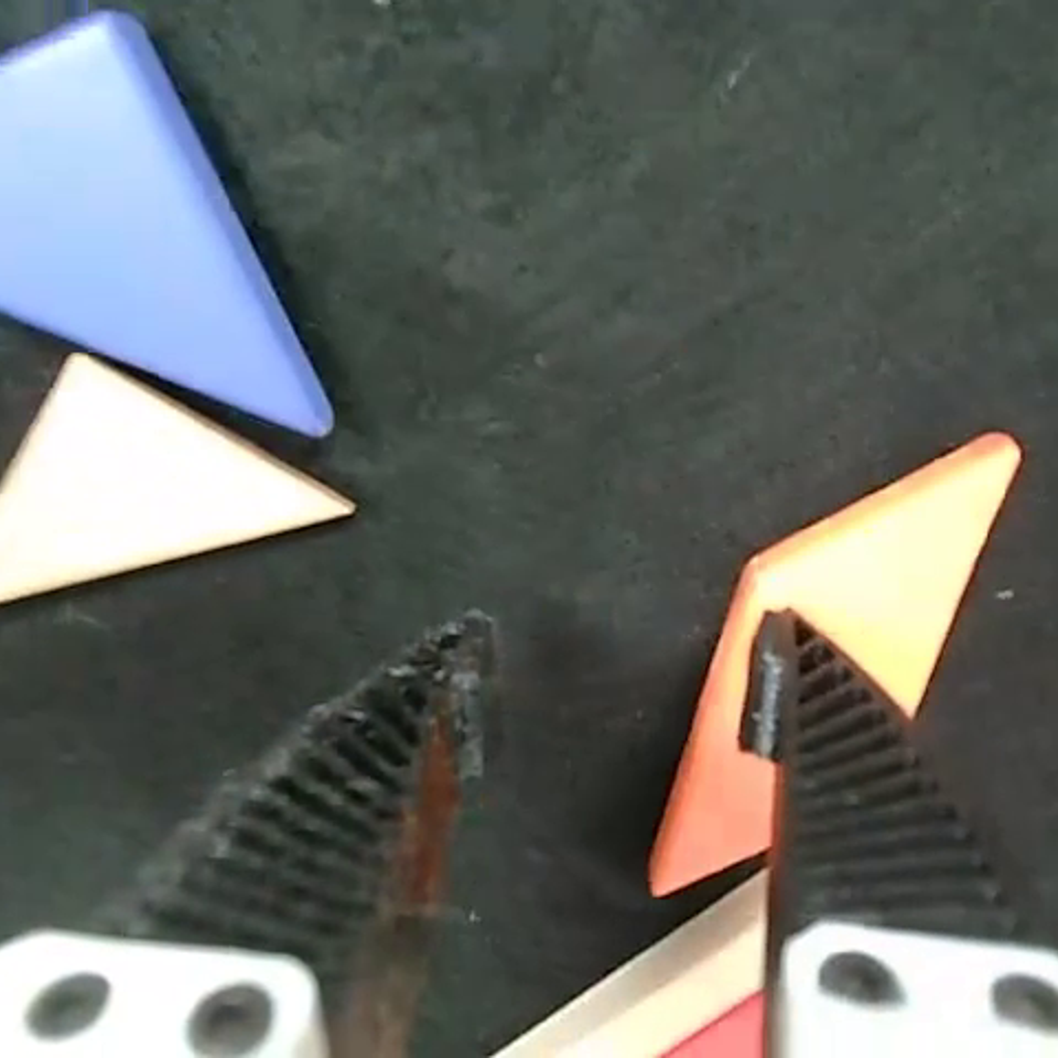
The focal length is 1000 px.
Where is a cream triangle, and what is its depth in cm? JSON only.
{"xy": [120, 494], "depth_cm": 12.1}
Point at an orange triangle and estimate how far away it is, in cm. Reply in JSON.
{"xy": [871, 585], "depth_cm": 13.0}
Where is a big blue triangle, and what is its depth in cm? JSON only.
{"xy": [95, 210], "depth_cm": 10.7}
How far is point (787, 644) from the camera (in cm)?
11.7
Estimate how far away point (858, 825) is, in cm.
9.2
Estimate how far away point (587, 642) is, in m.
0.135
